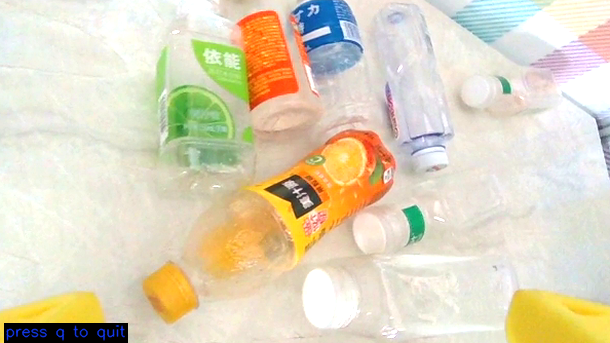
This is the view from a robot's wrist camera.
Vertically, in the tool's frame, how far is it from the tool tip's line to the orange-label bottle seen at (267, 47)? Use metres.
Up by 0.016 meters

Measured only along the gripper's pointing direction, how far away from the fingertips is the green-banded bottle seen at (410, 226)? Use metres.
0.202 meters

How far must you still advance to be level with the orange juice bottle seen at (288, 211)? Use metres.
0.147 meters

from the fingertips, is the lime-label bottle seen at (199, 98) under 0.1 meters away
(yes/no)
No

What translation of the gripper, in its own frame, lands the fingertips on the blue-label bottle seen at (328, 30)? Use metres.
Right by 0.022 meters / up by 0.022 meters / forward by 0.282 meters

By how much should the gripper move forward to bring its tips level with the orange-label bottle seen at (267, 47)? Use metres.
0.238 meters

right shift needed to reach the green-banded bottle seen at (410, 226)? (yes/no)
Yes

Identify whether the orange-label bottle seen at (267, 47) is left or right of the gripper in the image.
Left

